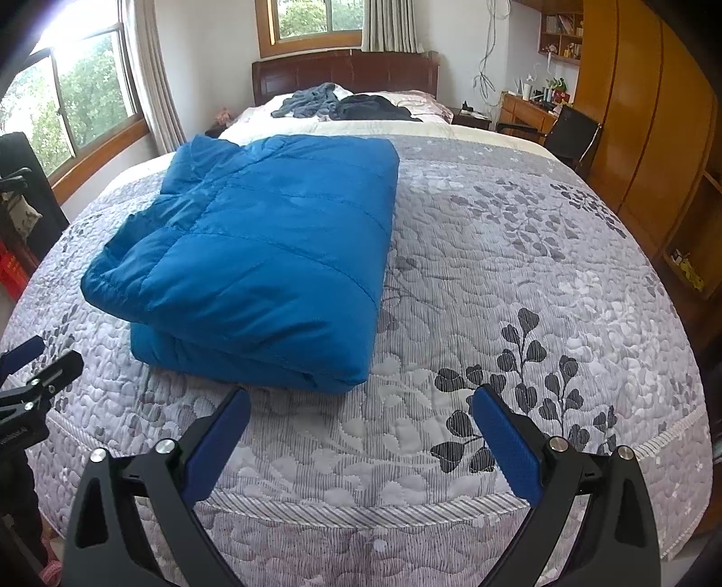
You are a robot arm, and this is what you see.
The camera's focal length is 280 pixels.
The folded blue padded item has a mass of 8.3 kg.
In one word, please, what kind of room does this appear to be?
Bedroom
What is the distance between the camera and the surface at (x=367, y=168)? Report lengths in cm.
Around 25.2 centimeters.
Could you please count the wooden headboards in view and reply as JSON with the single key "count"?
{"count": 1}
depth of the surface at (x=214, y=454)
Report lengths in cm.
Roughly 7.4 centimeters from the viewpoint.
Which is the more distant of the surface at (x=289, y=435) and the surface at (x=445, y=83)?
The surface at (x=445, y=83) is further away.
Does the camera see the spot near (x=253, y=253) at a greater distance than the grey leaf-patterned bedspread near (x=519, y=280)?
no
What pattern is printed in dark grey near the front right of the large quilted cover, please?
Leafy sprigs
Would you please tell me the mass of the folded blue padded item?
The folded blue padded item has a mass of 8.3 kg.
